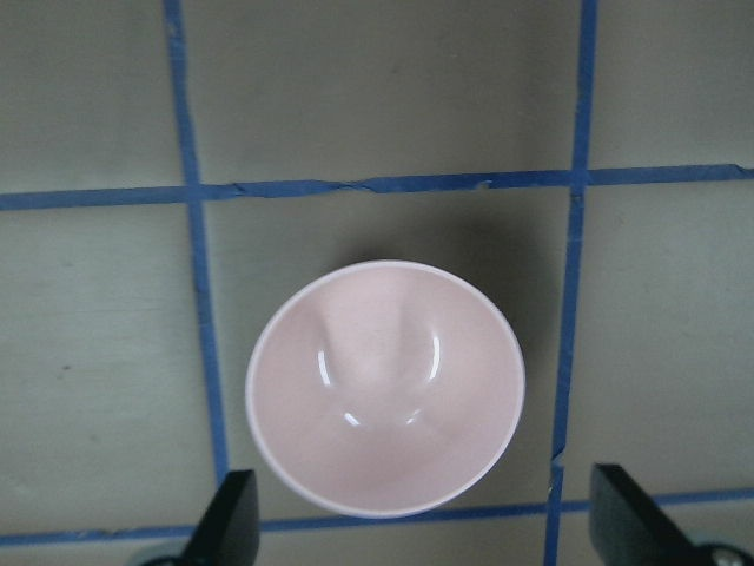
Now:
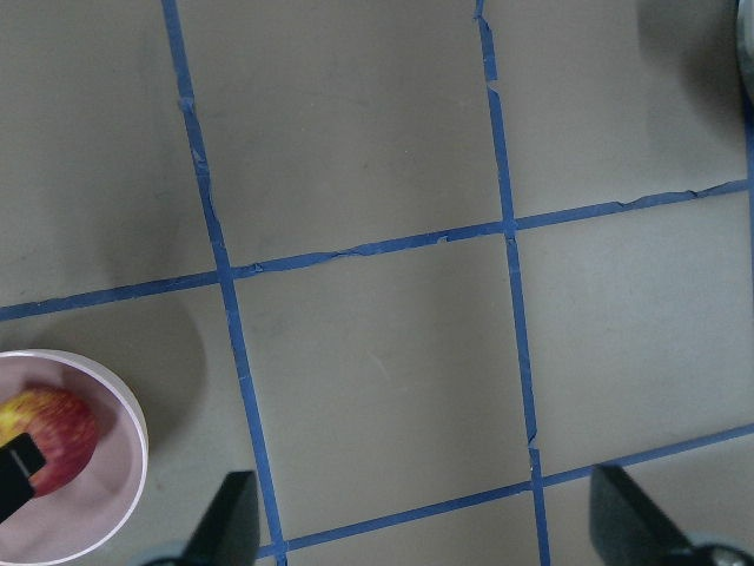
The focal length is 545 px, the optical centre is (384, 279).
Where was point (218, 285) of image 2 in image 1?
[183, 205]
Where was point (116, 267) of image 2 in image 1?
[55, 163]
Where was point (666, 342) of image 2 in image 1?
out of view
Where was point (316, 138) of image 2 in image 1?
[330, 21]
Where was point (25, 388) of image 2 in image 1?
out of view
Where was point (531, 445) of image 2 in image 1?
[556, 461]
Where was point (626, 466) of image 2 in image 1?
[673, 504]
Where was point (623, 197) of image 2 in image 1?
[746, 160]
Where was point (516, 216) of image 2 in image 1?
[591, 166]
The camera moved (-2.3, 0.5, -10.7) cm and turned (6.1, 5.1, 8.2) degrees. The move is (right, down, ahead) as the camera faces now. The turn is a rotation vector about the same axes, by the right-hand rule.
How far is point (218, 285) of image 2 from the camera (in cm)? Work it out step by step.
Match in image 1: (183, 205)
Lens distortion: small
With the camera's turn undone = (183, 205) rotated by (-6.1, -5.1, -8.2) degrees = (123, 295)
Shift in x = 123 - 218 = -95 px
Pixels from centre = 123 - 384 = -261 px
Depth = (focal length * move right - pixels from centre * move ahead) / shift = (545 * (-2.3) - (-261) * (-10.7)) / (-95) = (-1253.5 - 2792.7) / (-95) = -4046.2 / (-95) = 42.6 cm
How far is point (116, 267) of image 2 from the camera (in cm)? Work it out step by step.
Match in image 1: (55, 163)
Lens distortion: small
With the camera's turn undone = (55, 163) rotated by (-6.1, -5.1, -8.2) degrees = (-20, 271)
Shift in x = -20 - 116 = -136 px
Pixels from centre = -20 - 384 = -404 px
Depth = (focal length * move right - pixels from centre * move ahead) / shift = (545 * (-2.3) - (-404) * (-10.7)) / (-136) = (-1253.5 - 4322.8) / (-136) = -5576.3 / (-136) = 41.0 cm
